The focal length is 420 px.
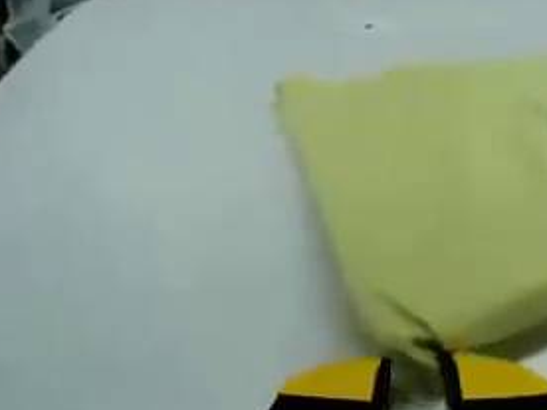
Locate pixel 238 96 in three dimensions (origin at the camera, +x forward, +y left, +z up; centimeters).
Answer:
(31.0, 2.8, 7.9)

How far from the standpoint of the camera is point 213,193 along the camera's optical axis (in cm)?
22.9

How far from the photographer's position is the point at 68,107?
0.359 m

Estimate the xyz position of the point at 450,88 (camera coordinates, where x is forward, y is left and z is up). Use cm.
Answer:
(25.4, -11.6, 7.8)

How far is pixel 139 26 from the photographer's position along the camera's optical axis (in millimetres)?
522

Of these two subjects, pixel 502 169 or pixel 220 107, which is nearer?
pixel 502 169

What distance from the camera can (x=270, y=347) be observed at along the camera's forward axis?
0.154m

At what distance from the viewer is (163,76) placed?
36.8 cm

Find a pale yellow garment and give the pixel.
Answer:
(542, 187)

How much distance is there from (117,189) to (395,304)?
0.182m

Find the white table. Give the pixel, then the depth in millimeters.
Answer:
(115, 266), 201 millimeters

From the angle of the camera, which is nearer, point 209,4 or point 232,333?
point 232,333

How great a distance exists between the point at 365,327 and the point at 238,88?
226mm

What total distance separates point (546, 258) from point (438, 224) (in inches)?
1.77

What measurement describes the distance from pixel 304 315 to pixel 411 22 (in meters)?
0.345

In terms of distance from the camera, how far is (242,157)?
0.248 m

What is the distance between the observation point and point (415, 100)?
24.3 centimetres

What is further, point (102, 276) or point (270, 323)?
point (102, 276)

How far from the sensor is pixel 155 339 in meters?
0.166
